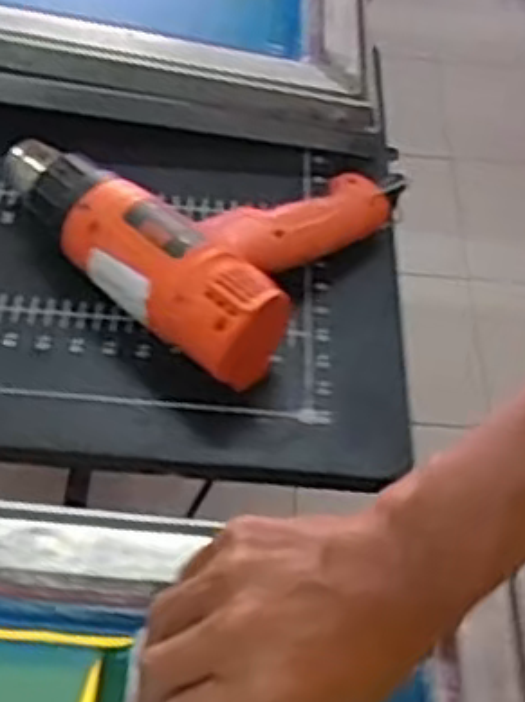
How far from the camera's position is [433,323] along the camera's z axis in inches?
72.98

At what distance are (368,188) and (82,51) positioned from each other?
0.707ft

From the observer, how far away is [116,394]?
628 millimetres

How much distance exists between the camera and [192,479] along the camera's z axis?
2.041 feet

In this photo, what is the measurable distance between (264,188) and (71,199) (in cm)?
16.4

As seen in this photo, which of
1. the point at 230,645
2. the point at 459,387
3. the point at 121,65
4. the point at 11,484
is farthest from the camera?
the point at 459,387

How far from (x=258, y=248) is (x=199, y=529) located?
0.179m

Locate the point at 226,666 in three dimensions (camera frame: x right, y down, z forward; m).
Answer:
(-0.014, 0.115, 0.405)

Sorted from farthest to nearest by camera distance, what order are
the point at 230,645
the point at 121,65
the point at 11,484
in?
the point at 121,65 > the point at 11,484 > the point at 230,645

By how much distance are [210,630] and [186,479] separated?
0.217 m

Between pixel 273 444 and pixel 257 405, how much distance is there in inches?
1.08

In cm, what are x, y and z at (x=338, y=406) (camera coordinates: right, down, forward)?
(4.4, 3.2, 63.4)

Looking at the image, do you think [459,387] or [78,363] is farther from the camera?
[459,387]

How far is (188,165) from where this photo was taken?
2.482 ft

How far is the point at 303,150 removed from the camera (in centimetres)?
77.1

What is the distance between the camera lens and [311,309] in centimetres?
68.0

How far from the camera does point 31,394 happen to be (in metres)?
0.623

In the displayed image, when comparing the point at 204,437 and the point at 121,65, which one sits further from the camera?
the point at 121,65

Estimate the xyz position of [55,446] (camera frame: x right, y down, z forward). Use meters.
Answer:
(-0.116, 0.053, 0.602)

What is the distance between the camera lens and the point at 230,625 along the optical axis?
406 mm

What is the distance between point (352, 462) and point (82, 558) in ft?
0.538

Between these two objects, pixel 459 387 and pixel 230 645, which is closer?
pixel 230 645

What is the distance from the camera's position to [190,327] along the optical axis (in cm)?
60.3
